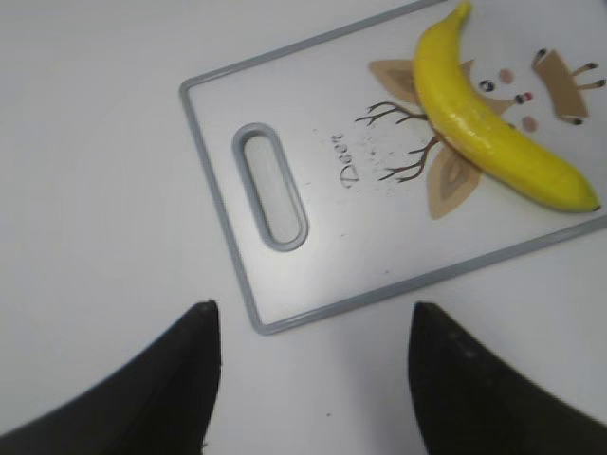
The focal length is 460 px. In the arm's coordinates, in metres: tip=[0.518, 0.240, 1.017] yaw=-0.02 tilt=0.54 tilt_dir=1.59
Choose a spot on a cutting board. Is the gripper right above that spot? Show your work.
Cutting board: pixel (348, 210)
Where the gripper would land: (317, 313)
Error right in the picture ≈ 0.024 m
Error up in the picture ≈ 0.081 m
Picture right, in the arm's axes = (cos(yaw), sin(yaw)) = (cos(-0.02), sin(-0.02)) = (1.000, -0.020)
Picture up, in the arm's axes = (-sin(yaw), cos(yaw)) = (0.020, 1.000)
Move = error right · picture right + error up · picture up = 0.024 · (1.000, -0.020) + 0.081 · (0.020, 1.000) = (0.026, 0.081) m
Goal = tip + move = (0.518, 0.240) + (0.026, 0.081) = (0.544, 0.321) m
Distance to move = √(0.026² + 0.081²) = 0.085 m
Lined up (within 0.02 m)? 0.085 ≥ 0.02, so no
